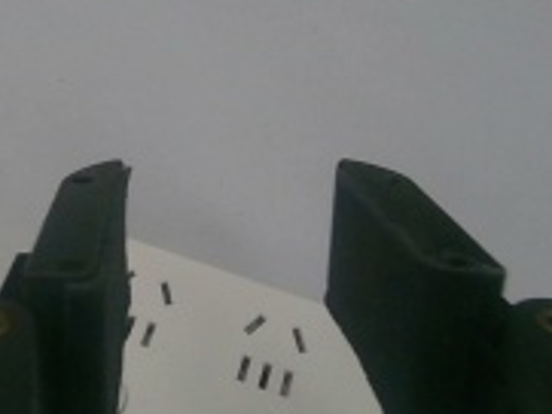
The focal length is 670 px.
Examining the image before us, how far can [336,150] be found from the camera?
11.23 inches

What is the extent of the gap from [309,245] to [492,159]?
0.310ft

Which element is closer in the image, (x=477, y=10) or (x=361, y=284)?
(x=361, y=284)

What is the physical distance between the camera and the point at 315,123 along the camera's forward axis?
291mm

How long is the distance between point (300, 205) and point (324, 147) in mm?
32

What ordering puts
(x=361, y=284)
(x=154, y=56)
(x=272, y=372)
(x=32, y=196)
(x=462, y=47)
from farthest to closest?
(x=462, y=47), (x=154, y=56), (x=32, y=196), (x=272, y=372), (x=361, y=284)

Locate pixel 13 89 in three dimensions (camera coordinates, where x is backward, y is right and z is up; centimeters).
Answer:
(-26.9, -11.2, 5.0)

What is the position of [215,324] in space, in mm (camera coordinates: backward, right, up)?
(-198, -19, -35)

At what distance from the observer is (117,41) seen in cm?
29.6

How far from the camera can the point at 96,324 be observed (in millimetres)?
70

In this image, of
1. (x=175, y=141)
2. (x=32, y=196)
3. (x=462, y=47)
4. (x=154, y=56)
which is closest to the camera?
(x=32, y=196)

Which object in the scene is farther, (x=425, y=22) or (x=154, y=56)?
(x=425, y=22)

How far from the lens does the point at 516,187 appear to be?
0.29 metres

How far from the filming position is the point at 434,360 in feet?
0.26

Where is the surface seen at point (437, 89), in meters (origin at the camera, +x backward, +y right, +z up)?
(-0.316, 0.072, 0.054)

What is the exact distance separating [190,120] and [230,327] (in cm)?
11.0

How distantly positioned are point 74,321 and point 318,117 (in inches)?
9.19

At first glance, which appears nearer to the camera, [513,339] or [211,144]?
[513,339]

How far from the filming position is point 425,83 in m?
0.32

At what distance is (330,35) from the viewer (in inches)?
12.75

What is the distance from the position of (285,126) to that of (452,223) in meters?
0.20

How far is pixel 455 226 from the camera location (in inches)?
3.41
